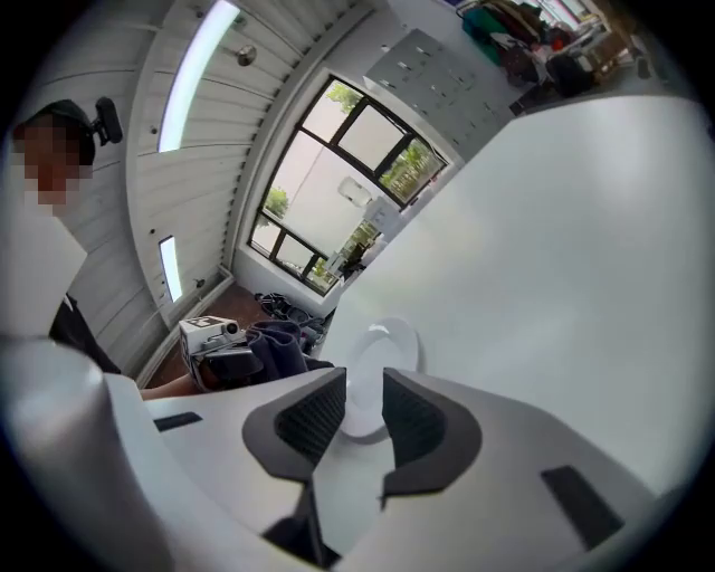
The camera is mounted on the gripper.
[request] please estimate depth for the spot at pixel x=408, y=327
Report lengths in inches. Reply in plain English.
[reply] Its depth is about 8.3 inches.
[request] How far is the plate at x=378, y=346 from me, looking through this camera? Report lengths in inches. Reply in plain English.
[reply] Estimated at 10.2 inches.
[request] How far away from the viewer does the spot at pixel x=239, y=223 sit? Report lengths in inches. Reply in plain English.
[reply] I'd estimate 107.5 inches.
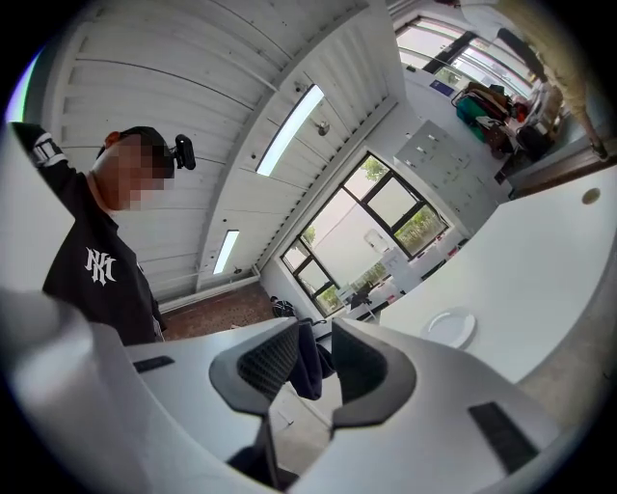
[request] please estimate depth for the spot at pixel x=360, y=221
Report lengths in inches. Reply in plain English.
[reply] Its depth is about 121.3 inches.
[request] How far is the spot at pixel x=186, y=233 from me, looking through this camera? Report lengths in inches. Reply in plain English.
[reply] Estimated at 73.9 inches.
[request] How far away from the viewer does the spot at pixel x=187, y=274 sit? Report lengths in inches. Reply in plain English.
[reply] I'd estimate 97.9 inches.
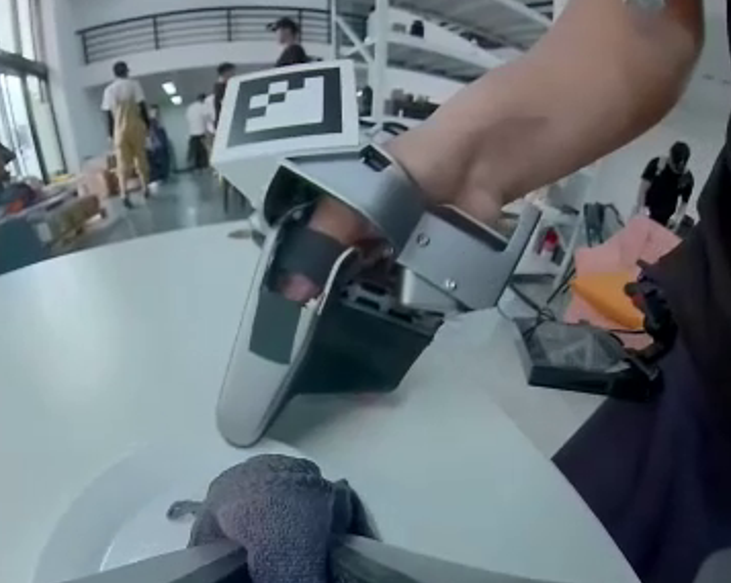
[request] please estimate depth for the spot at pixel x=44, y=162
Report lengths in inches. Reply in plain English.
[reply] Its depth is about 132.4 inches.
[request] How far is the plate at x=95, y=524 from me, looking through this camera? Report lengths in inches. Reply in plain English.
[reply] Estimated at 3.3 inches.
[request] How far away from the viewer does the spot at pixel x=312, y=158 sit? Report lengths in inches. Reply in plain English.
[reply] I'd estimate 5.0 inches.
